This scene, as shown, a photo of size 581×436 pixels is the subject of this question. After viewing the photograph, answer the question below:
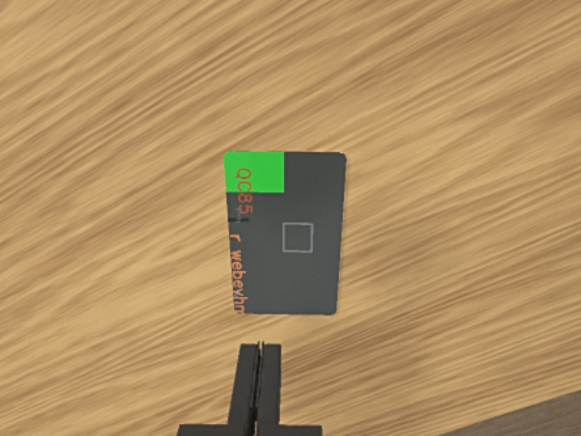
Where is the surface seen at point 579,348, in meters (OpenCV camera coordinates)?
(0.158, 0.072, 0.219)

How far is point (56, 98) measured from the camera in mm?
178

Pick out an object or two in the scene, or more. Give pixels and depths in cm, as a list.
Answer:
- card (284, 229): 19.6 cm

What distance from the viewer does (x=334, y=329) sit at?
21.9 centimetres

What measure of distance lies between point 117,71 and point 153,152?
0.112 ft

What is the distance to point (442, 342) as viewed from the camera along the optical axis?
8.66 inches

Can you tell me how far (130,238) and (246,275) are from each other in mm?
59

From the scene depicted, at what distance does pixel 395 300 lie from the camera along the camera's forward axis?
211mm

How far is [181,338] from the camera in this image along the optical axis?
22.4 cm

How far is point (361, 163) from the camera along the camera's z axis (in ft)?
0.605

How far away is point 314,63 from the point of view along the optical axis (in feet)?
0.558

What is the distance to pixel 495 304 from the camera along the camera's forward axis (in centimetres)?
21.0

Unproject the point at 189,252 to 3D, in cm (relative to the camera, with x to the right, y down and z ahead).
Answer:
(-5.0, 1.7, 20.3)
